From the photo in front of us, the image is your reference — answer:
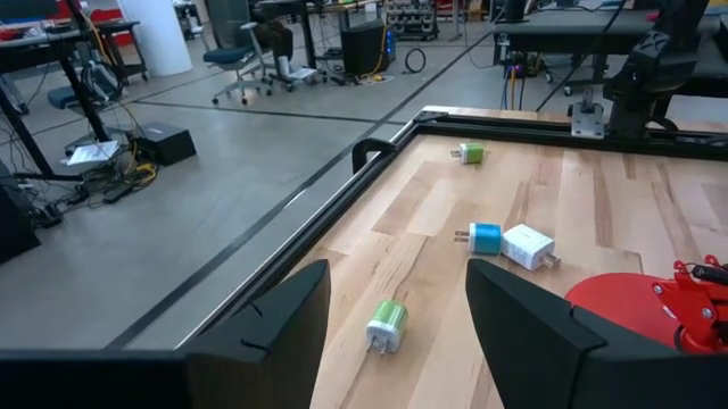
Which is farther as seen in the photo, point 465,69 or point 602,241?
point 465,69

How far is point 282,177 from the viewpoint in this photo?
2491 millimetres

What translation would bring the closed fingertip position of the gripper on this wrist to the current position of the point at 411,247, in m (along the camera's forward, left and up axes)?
(0.346, -0.044, -0.030)

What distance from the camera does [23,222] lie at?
2008mm

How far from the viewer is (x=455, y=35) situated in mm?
5766

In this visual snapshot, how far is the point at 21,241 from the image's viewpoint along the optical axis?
2.02m

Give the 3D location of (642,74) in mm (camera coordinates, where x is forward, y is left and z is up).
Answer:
(535, -404, 196)

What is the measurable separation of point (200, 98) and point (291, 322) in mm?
4859

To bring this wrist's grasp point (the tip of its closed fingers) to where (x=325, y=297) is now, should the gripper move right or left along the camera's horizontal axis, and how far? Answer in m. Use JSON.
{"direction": "left", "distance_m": 0.021}

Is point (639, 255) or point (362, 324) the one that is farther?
point (639, 255)

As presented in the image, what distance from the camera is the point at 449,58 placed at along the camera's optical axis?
16.150 ft

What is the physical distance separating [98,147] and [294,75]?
218.6 cm

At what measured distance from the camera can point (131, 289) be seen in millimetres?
1684

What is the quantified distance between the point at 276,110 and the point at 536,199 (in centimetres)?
353.7

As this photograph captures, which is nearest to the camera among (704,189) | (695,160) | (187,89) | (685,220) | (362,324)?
(362,324)

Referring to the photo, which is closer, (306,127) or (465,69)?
(306,127)

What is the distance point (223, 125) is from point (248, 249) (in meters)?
2.07

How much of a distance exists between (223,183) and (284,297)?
2618mm

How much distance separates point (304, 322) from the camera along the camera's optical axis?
0.250 feet

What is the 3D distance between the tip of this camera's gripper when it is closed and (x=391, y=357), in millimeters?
246

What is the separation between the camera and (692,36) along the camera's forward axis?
495 mm

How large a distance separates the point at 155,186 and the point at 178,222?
0.59 metres

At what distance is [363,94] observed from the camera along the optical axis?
3891 millimetres

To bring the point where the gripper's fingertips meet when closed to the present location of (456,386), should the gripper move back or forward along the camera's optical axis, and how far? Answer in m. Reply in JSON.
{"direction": "forward", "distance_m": 0.188}

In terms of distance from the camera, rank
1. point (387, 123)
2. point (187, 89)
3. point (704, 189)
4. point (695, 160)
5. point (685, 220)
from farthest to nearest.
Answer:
point (187, 89)
point (387, 123)
point (695, 160)
point (704, 189)
point (685, 220)

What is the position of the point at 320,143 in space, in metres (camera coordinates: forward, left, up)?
(2.924, 0.373, 0.508)

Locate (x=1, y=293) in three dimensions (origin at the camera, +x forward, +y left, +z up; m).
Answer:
(1.751, 1.754, -0.413)
